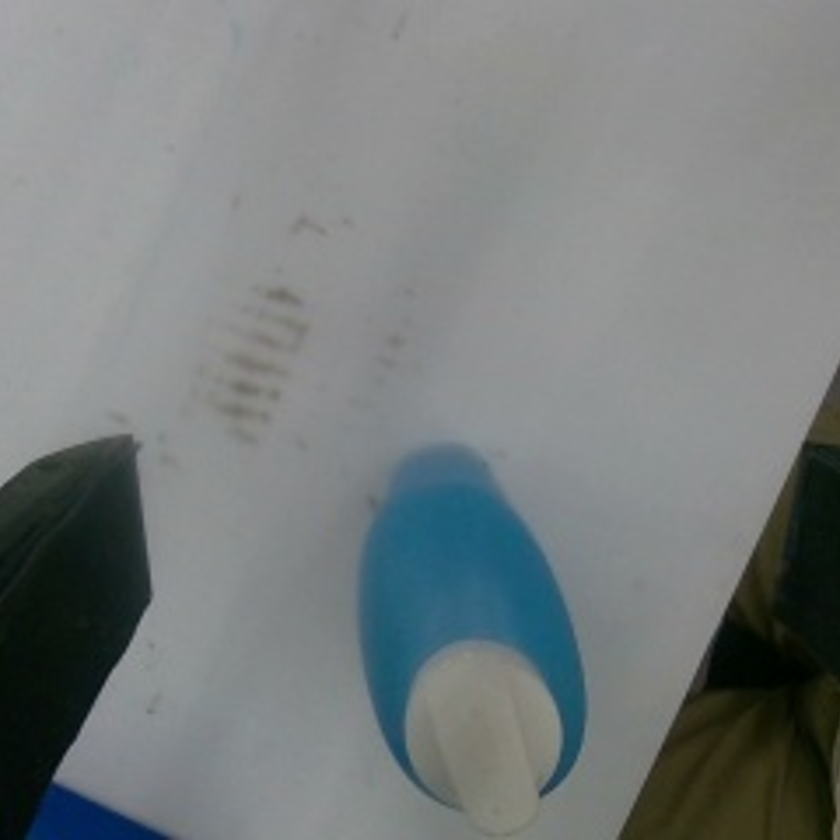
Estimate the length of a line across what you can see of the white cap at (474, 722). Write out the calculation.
Actual size ≈ 3.2 cm
Endpoints: (419, 679), (545, 778)
Size in the image = √((545 - 419)² + (778 - 679)²) = 160 px
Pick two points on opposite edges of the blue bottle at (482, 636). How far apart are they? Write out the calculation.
Actual size ≈ 5.2 cm
Endpoints: (364, 666), (568, 616)
Size in the image = √((568 - 364)² + (666 - 616)²) = 210 px
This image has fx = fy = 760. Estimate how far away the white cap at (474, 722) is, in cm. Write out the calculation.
Depth = focal length × actual size / size in the image = 760 × 3.2 / 160 = 15.2 cm
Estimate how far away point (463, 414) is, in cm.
34.3
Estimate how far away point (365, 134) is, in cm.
34.1
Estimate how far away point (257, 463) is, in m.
0.349
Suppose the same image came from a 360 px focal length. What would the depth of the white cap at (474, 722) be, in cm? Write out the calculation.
Depth = focal length × actual size / size in the image = 360 × 3.2 / 160 = 7.2 cm
